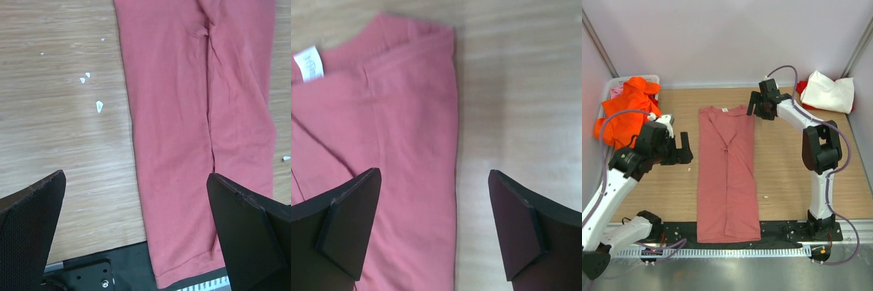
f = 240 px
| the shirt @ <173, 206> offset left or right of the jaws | right: 53 millimetres |
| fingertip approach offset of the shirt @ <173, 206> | 93 millimetres |
